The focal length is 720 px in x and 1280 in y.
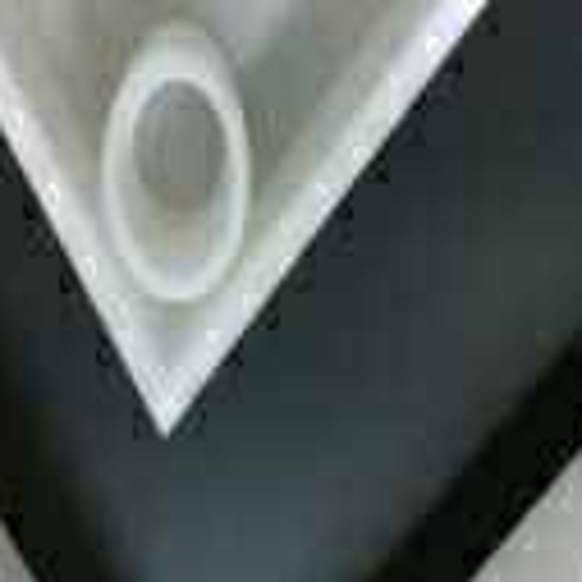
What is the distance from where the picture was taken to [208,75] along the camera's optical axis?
134mm

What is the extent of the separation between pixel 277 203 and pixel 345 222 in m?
0.030

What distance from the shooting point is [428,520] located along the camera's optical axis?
18.9cm

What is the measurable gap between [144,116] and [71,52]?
1.8cm

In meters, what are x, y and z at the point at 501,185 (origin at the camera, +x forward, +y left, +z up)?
(0.173, -0.050, 0.014)

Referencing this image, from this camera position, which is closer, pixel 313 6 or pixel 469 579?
pixel 313 6

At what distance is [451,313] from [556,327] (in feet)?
0.086

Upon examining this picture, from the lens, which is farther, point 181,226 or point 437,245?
point 437,245

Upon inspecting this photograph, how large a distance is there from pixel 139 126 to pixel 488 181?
3.20 inches

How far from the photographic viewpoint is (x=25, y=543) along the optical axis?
18.1 centimetres

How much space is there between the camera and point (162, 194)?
0.160 m

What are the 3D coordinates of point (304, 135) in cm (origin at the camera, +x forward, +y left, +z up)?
(15.9, -0.3, 1.9)

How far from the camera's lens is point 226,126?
0.136 meters

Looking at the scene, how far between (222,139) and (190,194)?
0.40 inches

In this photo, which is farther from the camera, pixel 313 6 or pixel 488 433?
pixel 488 433

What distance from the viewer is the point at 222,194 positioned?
15.0 centimetres

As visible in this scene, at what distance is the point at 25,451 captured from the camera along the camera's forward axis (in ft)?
0.577

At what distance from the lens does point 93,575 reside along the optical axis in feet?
0.604

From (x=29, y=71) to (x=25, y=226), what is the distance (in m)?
0.031

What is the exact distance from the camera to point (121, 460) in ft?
0.585

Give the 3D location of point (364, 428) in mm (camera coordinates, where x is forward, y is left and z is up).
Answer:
(183, -18, -19)
